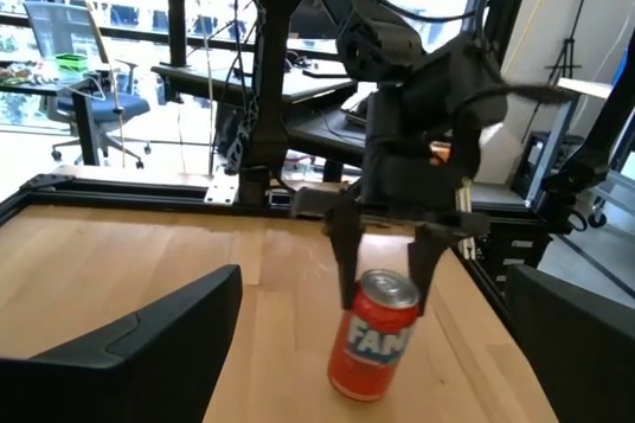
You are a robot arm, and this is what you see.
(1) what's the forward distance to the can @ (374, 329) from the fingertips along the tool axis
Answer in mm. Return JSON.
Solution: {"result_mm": 180}
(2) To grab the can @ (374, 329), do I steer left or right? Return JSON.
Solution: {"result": "right"}
